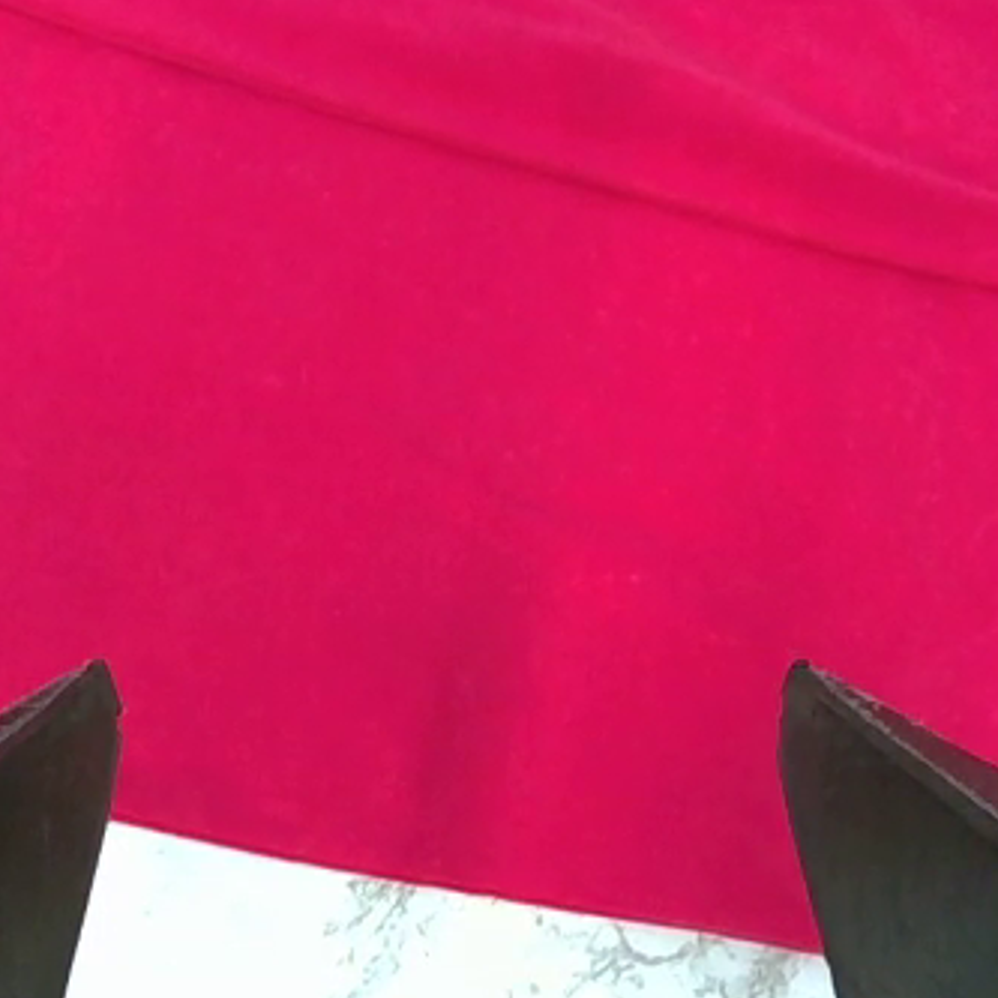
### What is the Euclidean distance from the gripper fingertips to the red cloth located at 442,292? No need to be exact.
23 centimeters

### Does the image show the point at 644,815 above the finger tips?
no

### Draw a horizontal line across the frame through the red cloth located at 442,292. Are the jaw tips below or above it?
below

